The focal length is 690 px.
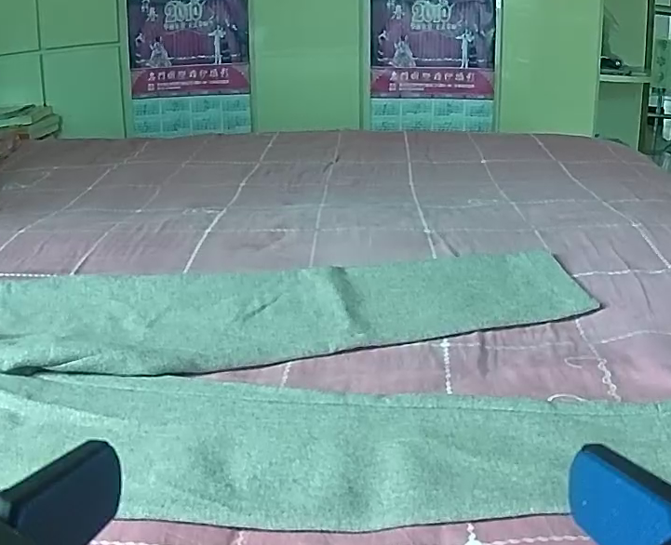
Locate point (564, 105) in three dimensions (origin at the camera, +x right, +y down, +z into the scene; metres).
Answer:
(0.723, -0.534, 2.078)

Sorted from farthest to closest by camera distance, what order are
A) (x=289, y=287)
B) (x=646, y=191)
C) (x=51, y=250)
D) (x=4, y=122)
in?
(x=4, y=122) → (x=646, y=191) → (x=51, y=250) → (x=289, y=287)

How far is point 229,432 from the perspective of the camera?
0.51 meters

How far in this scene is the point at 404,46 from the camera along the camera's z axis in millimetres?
2016

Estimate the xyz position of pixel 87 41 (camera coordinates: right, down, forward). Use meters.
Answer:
(-0.784, -0.733, 2.015)

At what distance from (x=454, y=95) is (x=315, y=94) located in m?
0.43

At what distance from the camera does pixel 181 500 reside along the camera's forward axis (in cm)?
42.8

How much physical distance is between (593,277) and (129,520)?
0.61 meters

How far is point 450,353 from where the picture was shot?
0.62 meters

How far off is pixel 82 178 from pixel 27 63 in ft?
3.44

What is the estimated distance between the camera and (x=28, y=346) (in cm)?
61.3

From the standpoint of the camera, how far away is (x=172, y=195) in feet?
3.73

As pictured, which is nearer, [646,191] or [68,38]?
[646,191]

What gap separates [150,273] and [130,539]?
17.78 inches

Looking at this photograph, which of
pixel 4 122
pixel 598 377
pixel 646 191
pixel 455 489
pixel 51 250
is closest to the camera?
pixel 455 489

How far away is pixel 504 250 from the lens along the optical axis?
34.58 inches

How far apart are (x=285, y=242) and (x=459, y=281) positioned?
10.00 inches

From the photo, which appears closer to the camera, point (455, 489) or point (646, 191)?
point (455, 489)

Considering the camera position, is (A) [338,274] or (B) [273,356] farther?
(A) [338,274]

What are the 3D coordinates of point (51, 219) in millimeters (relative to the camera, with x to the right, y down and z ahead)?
(-436, -84, 1004)

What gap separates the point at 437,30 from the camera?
199.7 centimetres

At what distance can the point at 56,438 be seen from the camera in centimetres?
50.6

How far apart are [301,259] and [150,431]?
1.291 ft
